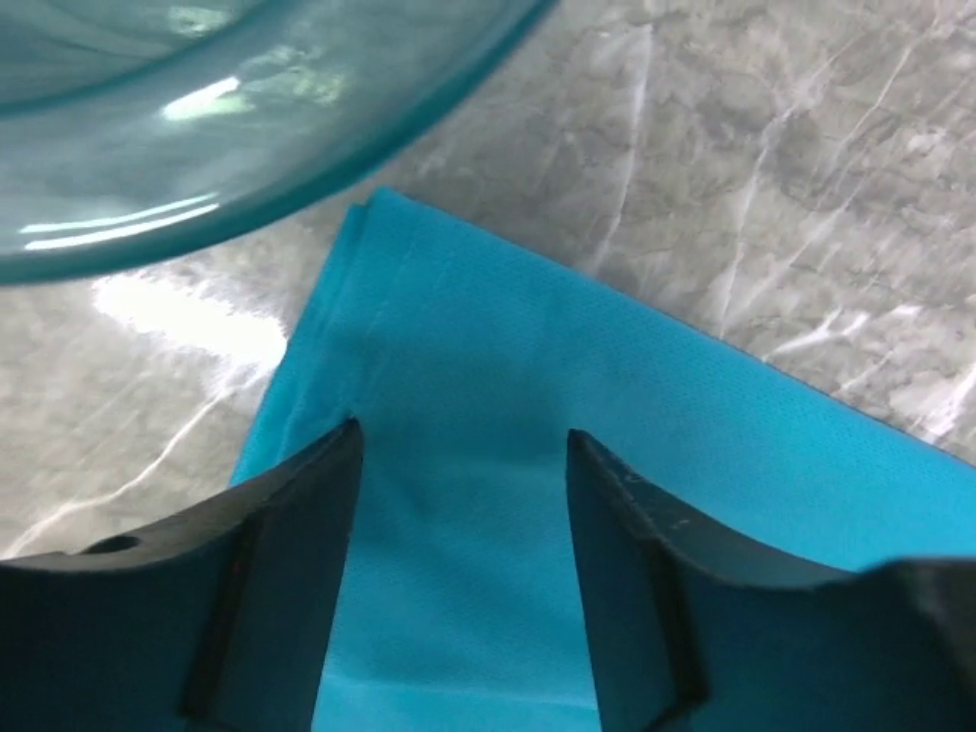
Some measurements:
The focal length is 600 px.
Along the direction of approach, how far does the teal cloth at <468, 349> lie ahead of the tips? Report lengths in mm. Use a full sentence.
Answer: Only counting the approach direction, the teal cloth at <468, 349> is forward of the fingertip plane by 16 mm.
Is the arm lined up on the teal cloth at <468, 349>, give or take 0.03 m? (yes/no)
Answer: Yes.
